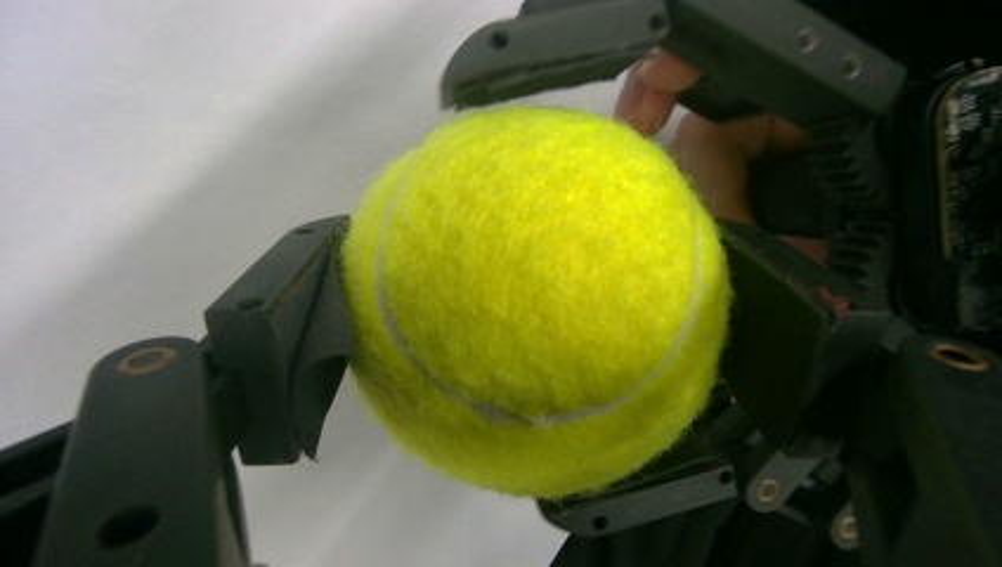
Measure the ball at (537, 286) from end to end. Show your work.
Real span ~ 6.2 cm
Endpoints: (513, 108), (565, 494)
Span in the image = sqrt((565 - 513)**2 + (494 - 108)**2) = 389 px
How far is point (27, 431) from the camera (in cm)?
12.4
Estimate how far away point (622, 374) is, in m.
0.074
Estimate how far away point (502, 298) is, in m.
0.072
